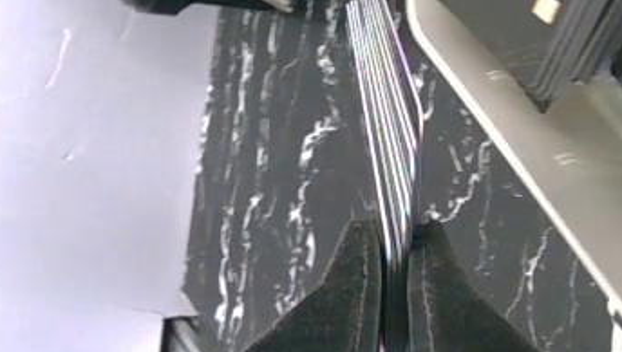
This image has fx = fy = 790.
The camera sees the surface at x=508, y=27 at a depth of 28 cm.
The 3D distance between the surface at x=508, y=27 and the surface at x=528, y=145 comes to 5 cm.
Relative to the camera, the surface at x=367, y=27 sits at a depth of 17 cm.
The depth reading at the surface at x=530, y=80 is 27 cm.
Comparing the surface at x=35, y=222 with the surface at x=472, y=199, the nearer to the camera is the surface at x=472, y=199.
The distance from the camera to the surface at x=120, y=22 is 77 cm.
